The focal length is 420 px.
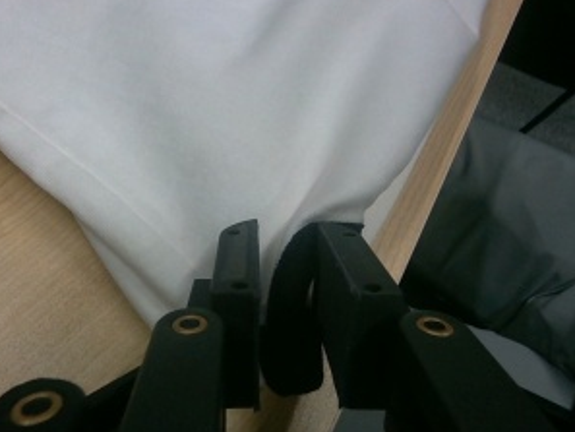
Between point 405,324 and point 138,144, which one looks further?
point 138,144

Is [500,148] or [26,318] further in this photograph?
[500,148]

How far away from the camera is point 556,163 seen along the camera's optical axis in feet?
1.185

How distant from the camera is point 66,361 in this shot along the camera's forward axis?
0.308ft

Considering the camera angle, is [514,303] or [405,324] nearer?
[405,324]

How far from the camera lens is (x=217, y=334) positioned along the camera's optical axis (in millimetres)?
63

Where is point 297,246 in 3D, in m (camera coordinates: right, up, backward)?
(0.002, -0.007, -0.101)

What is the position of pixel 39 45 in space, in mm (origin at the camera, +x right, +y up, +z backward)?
(-84, 58, -136)

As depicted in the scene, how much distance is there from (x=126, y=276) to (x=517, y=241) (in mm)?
324

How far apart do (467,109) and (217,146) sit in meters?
0.122

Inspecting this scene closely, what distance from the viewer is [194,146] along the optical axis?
0.405 feet

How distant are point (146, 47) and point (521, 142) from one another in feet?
1.123

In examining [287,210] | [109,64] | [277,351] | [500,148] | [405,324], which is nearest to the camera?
[405,324]

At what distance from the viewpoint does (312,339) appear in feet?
0.303

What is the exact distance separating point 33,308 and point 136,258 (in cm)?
3.2

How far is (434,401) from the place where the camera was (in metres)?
0.055

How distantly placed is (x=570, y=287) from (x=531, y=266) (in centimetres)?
2.7

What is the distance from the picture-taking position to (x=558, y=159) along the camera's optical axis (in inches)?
14.40

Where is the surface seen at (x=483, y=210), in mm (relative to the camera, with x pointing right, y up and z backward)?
(155, 4, -352)

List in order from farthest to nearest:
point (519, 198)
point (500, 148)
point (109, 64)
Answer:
1. point (500, 148)
2. point (519, 198)
3. point (109, 64)

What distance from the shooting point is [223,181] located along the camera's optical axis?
0.118 m

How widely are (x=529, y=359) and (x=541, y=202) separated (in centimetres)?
12.1

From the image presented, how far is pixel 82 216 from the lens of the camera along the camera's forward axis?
0.346 feet
